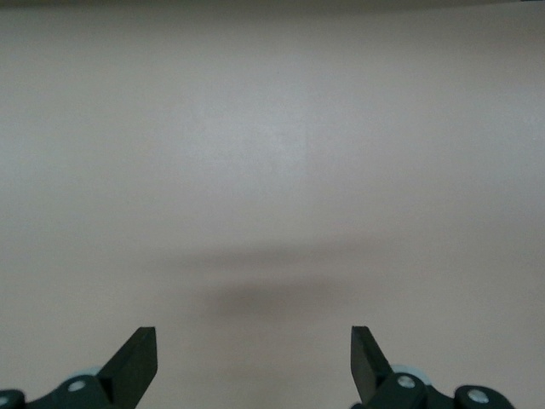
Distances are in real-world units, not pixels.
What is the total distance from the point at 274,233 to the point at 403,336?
30.5 centimetres

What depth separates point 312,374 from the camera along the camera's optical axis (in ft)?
1.999

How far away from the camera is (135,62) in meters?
0.564

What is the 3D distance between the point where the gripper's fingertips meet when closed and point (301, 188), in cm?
43.5

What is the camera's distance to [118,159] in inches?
22.67

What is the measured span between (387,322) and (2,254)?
2.313 feet

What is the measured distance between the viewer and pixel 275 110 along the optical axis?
0.574 meters

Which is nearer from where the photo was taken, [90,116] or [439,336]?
[90,116]

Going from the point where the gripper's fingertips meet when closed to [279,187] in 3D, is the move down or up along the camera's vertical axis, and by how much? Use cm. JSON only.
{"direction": "up", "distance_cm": 10.0}

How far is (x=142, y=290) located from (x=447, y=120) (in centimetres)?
62.3

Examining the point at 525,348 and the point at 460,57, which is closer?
the point at 460,57

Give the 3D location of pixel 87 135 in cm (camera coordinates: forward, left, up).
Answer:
(57.2, 32.8, 12.8)

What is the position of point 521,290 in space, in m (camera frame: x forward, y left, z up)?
(0.605, -0.456, -0.151)

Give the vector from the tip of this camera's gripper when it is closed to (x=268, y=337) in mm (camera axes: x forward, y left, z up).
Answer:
(439, 2, -175)

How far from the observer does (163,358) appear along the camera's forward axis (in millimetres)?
602

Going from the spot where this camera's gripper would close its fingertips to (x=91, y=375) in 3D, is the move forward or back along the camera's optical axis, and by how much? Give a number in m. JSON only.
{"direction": "back", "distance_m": 0.055}

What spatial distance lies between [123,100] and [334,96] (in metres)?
0.365

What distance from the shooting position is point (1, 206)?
57.8cm

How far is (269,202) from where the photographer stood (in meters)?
0.585

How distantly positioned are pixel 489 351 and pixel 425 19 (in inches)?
24.15

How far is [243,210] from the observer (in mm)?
586

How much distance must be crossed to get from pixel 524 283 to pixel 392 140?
36.2 centimetres

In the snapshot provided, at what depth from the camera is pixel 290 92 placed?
572 mm

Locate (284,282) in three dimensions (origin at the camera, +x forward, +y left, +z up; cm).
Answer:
(59.6, -1.7, -13.4)
